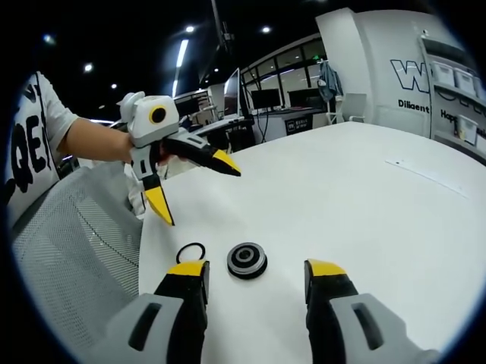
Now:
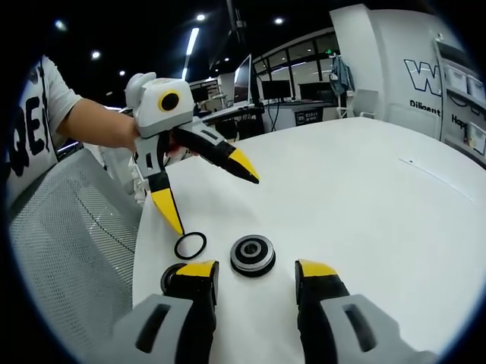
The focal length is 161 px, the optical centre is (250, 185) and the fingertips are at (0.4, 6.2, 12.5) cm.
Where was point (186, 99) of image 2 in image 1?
[172, 112]
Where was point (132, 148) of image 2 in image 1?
[128, 158]
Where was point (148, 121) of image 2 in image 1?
[141, 133]
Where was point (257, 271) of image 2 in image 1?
[250, 273]
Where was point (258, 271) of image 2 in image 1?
[251, 273]
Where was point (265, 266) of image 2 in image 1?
[258, 269]
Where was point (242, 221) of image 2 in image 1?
[235, 229]
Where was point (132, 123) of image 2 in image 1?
[127, 137]
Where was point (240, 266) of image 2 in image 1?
[236, 270]
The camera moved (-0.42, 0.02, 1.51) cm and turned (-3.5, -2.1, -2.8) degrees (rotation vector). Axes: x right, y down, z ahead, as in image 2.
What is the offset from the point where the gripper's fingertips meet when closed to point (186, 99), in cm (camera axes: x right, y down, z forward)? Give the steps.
Match in image 1: (172, 112)
Lens distortion: too large to triangulate
Depth ~ 16.7 cm
Right of the camera ~ -7.9 cm
Down from the camera ~ -10.6 cm
From the fingertips = (right, down, depth) - fingertips = (-7.9, -10.6, 16.7) - (0.4, 6.2, 12.5) = (-8.3, -16.8, 4.2) cm
If I closed now, would that point be between the fingertips? no
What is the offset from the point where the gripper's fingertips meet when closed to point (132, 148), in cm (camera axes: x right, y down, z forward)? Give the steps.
Match in image 1: (128, 158)
Lens distortion: too large to triangulate
Depth ~ 19.0 cm
Right of the camera ~ -17.8 cm
Down from the camera ~ -5.7 cm
From the fingertips = (right, down, depth) - fingertips = (-17.8, -5.7, 19.0) - (0.4, 6.2, 12.5) = (-18.2, -11.9, 6.5) cm
If I closed now, would that point be between the fingertips? no
